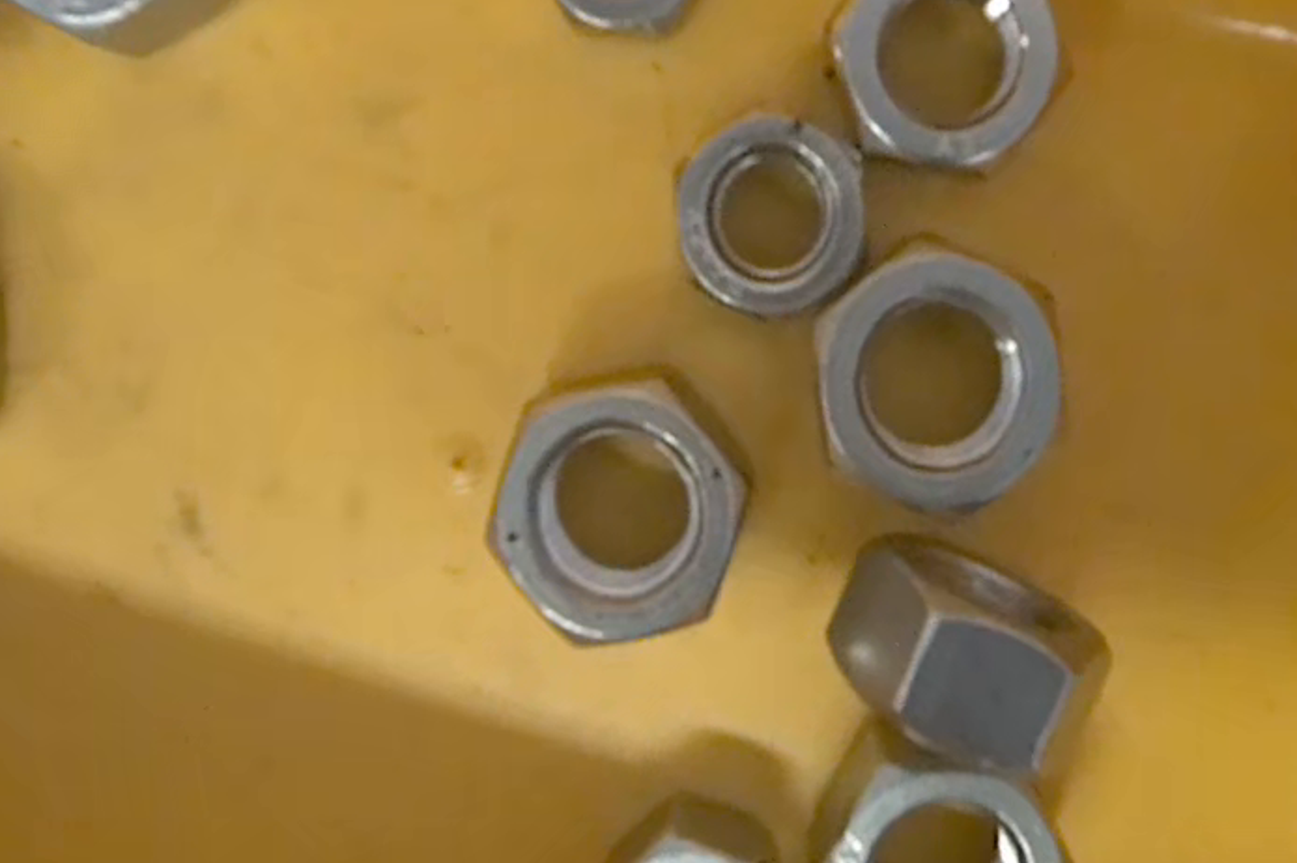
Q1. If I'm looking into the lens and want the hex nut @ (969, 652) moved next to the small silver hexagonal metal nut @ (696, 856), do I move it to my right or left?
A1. right

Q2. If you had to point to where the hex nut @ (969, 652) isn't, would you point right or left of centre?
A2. left

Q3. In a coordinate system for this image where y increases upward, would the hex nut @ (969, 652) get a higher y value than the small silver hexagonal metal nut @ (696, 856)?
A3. yes

